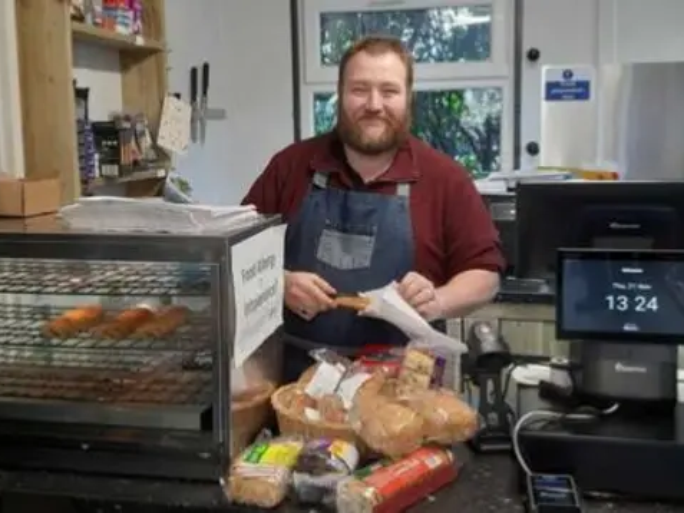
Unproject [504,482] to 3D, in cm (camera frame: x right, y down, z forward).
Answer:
(25, 35, 137)

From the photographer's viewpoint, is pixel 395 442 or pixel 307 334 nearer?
pixel 395 442

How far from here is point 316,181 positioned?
2.17 metres

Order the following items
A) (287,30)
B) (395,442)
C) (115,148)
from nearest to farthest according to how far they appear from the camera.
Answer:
(395,442)
(115,148)
(287,30)

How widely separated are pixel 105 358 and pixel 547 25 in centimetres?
329

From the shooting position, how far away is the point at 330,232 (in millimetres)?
2113

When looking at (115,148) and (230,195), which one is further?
(230,195)

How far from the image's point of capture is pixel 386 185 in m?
2.14

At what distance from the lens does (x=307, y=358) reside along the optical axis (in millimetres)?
1945

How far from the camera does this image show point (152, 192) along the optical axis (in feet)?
12.0

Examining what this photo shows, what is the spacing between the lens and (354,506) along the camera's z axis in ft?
4.03

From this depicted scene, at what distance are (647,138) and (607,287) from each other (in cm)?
283

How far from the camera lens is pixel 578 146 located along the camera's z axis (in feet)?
13.6

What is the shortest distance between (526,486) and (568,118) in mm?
3112

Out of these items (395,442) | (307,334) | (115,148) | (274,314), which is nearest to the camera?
(395,442)

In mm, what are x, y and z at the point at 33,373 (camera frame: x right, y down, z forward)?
(-546, 207, 1551)

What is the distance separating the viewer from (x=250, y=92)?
15.0 feet

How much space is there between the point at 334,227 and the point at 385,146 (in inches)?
9.0

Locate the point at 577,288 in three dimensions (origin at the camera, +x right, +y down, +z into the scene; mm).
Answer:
(386, 53, 1438)

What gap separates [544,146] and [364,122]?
2325 mm

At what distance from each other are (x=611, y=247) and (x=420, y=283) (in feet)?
1.21

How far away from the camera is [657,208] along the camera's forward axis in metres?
1.61

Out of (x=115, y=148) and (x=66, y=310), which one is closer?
(x=66, y=310)
